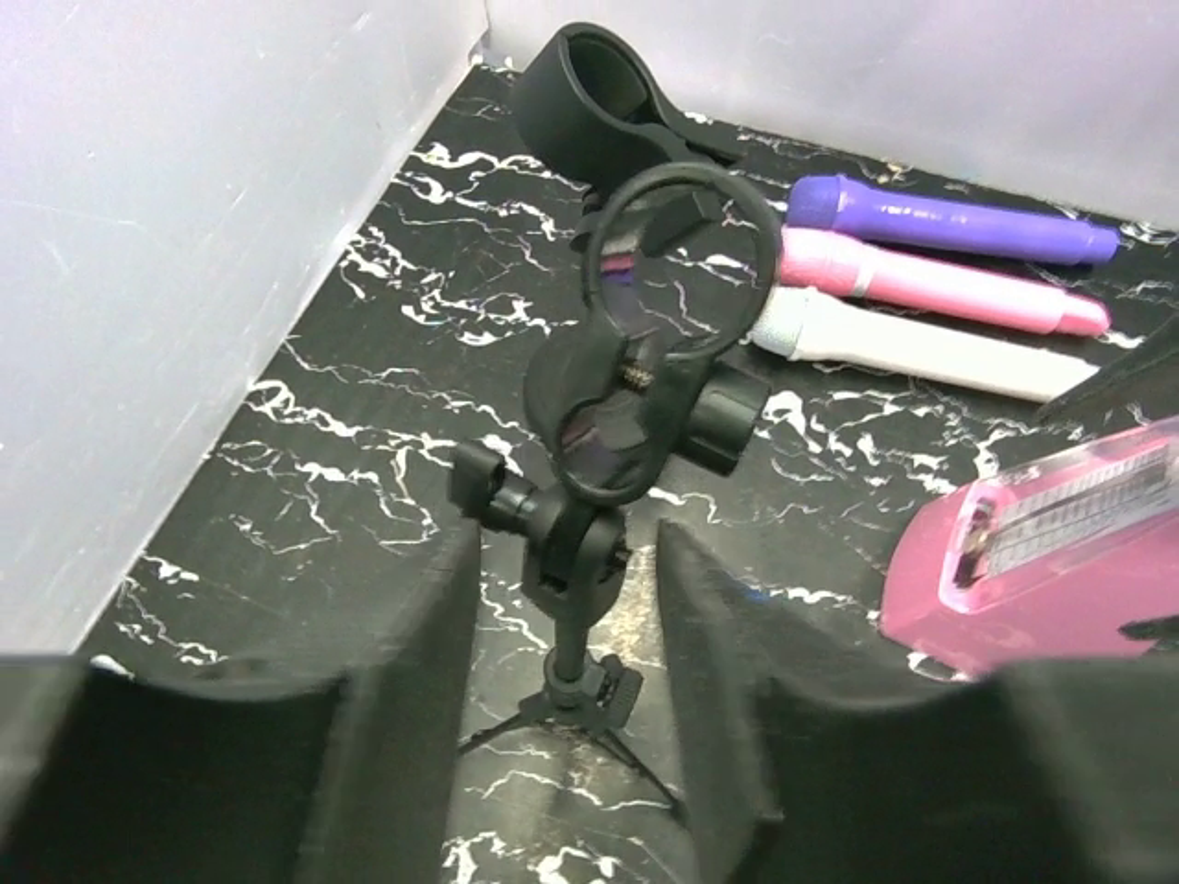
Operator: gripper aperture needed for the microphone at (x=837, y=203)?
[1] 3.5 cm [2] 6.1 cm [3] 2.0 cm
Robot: [1]
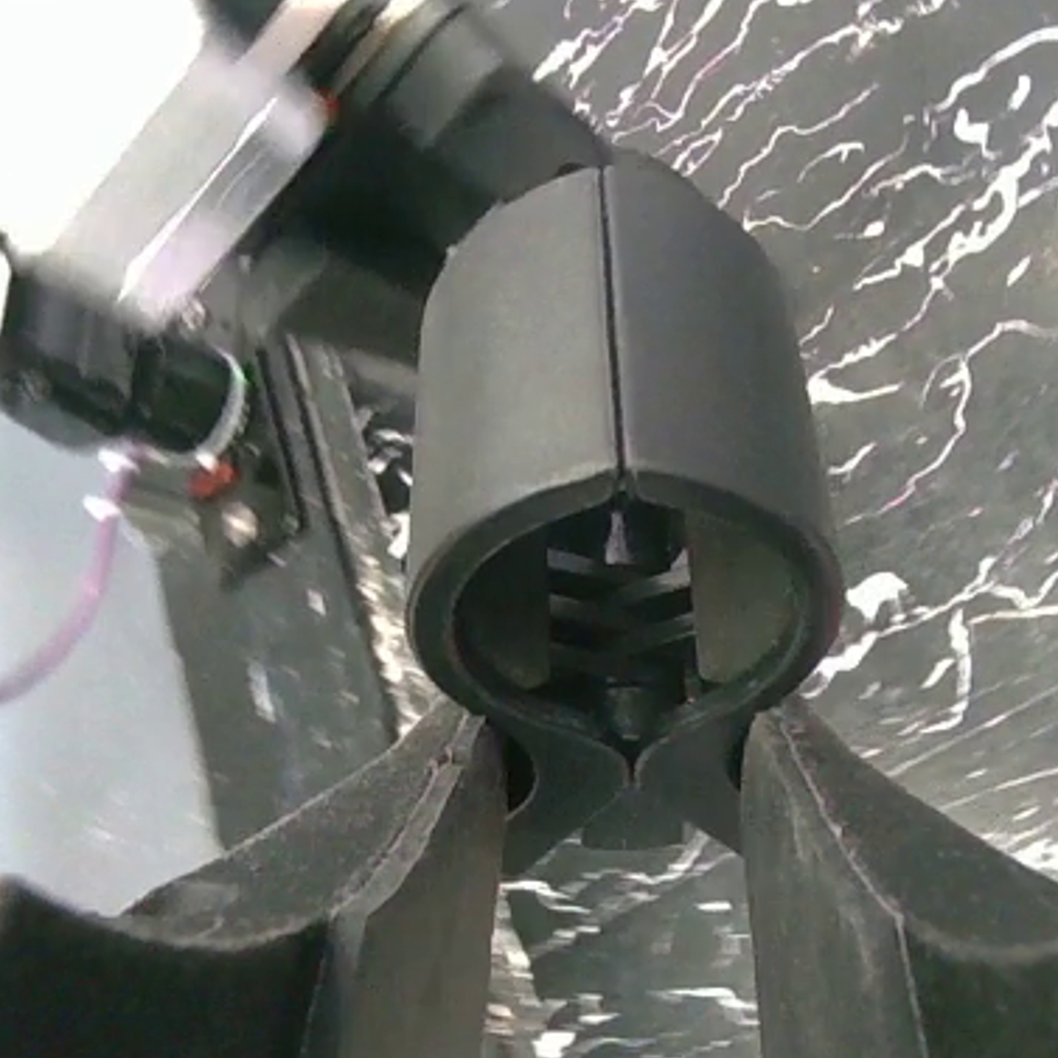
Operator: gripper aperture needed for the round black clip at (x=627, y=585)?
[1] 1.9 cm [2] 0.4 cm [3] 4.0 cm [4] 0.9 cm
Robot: [3]
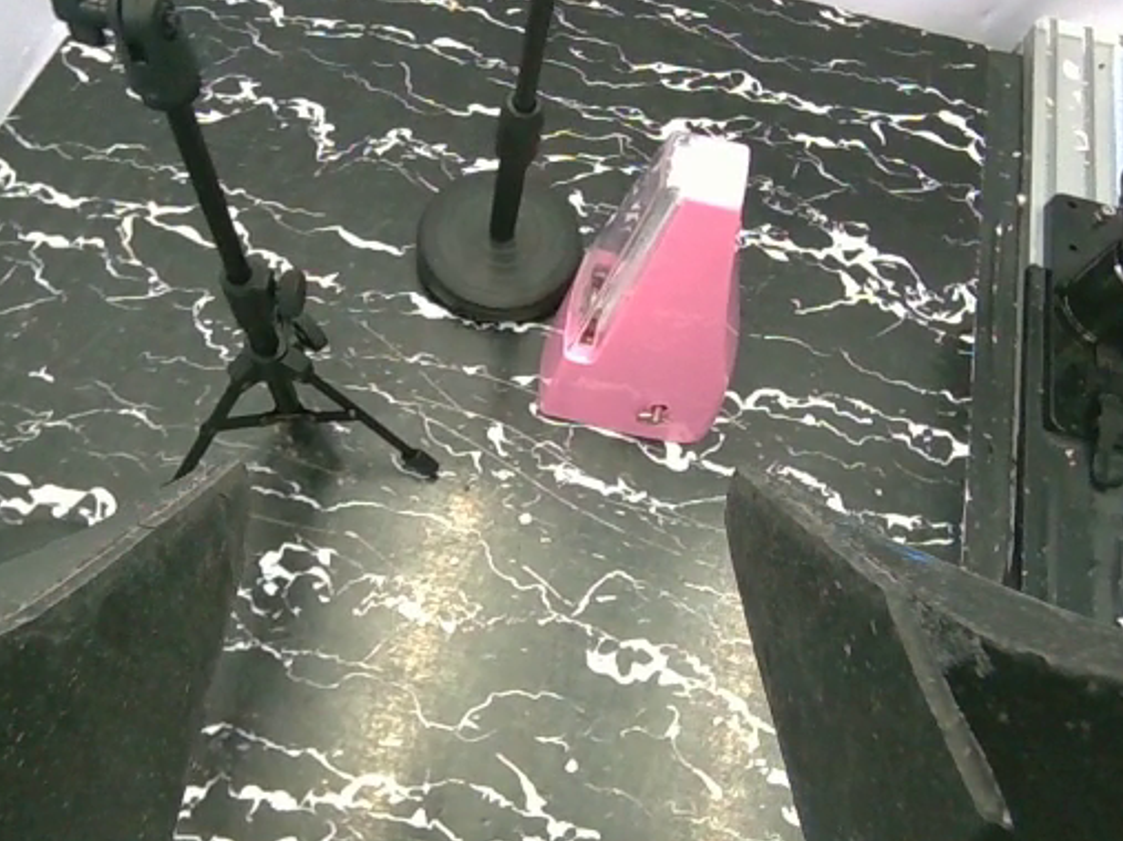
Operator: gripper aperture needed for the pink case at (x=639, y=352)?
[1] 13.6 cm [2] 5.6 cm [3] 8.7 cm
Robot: [3]
